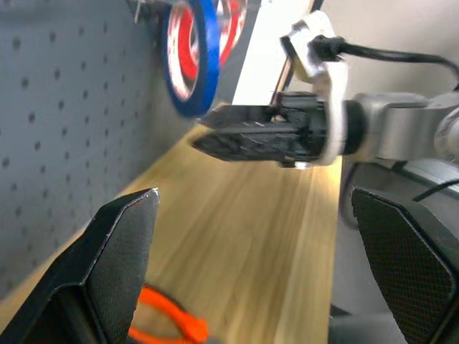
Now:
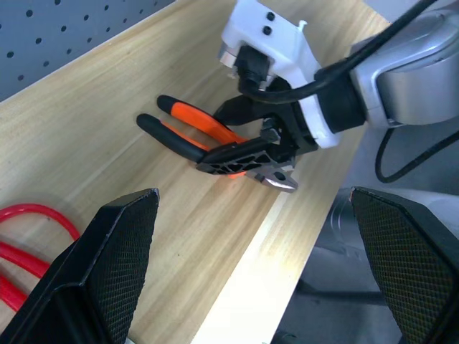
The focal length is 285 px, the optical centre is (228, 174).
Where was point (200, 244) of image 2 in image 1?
out of view
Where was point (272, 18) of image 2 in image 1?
moved
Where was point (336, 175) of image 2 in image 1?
[321, 322]
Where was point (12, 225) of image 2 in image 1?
out of view
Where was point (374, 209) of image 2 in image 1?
on the gripper
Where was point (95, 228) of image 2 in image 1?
on the gripper
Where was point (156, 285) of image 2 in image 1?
out of view
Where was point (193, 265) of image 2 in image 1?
out of view
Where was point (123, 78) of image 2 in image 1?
hidden
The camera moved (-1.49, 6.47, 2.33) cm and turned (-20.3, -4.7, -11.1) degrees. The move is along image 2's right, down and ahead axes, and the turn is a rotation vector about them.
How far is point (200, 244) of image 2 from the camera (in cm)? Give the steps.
Same point in image 1: out of view, so can't triangulate
Depth ≈ 23.6 cm
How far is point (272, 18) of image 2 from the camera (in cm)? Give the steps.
Same point in image 1: it moved, so can't triangulate
Depth ≈ 16.2 cm
